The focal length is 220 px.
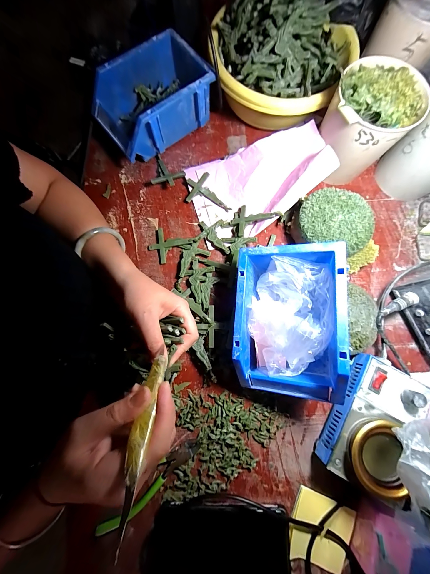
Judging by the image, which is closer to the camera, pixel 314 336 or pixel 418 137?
pixel 314 336

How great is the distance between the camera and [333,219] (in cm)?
30.9

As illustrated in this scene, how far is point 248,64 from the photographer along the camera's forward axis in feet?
1.029

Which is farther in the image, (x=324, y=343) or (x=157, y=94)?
(x=157, y=94)

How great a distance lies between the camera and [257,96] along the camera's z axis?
32.3 cm

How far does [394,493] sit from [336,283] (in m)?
0.241

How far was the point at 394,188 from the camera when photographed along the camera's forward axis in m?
0.366

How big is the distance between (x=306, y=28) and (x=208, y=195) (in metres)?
0.259

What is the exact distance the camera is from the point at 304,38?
1.035 ft

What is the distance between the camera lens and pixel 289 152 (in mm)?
350

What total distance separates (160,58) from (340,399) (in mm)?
565

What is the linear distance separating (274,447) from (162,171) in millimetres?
461

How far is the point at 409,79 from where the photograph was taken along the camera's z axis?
0.904 feet

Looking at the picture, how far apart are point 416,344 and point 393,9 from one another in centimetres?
49.0

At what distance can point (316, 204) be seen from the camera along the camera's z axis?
319 millimetres

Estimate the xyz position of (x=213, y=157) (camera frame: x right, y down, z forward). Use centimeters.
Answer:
(-0.2, -23.3, 39.5)

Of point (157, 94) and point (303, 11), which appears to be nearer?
point (303, 11)

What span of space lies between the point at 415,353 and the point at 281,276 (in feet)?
0.822

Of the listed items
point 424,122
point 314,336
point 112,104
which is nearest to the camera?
point 314,336

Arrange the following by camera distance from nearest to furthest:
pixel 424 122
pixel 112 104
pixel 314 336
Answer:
pixel 314 336
pixel 424 122
pixel 112 104

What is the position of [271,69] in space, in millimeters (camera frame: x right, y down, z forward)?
(79, -301, 305)

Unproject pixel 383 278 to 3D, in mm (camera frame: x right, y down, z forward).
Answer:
(274, -15, 359)

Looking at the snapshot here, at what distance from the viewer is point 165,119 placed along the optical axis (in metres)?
0.338
